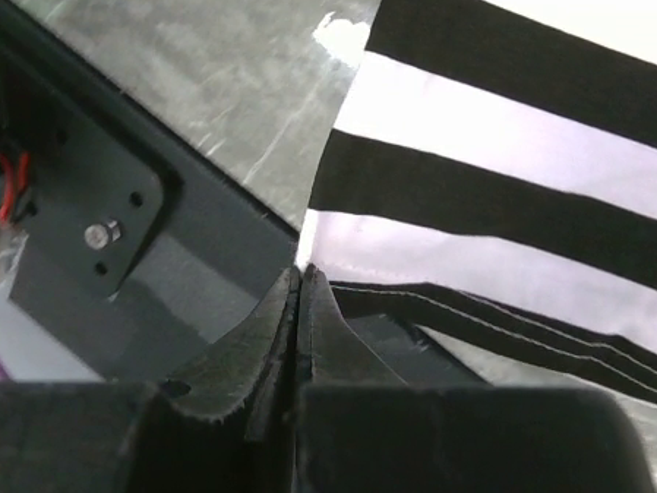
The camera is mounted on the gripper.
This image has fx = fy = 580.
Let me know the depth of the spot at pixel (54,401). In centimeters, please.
It's 3.4 cm away.
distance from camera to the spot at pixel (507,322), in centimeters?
Its depth is about 19.3 cm.
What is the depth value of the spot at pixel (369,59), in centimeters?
I'd estimate 18.0 cm.
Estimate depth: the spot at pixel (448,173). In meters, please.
About 0.182 m from the camera.
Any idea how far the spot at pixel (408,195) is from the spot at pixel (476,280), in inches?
It's about 1.4 in.
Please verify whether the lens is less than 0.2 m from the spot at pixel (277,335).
yes
